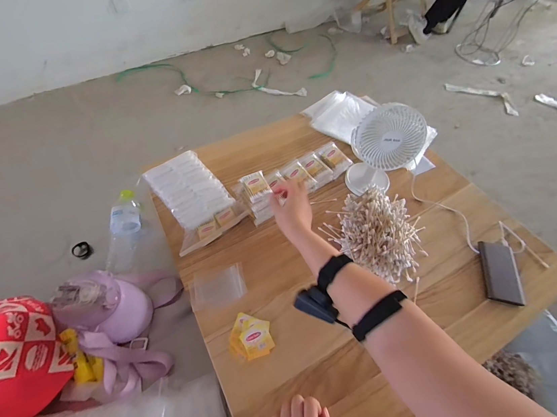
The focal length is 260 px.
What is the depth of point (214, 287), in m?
0.54
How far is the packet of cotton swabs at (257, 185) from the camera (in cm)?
61.0
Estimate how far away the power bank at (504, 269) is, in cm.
56.9
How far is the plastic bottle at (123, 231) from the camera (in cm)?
63.7
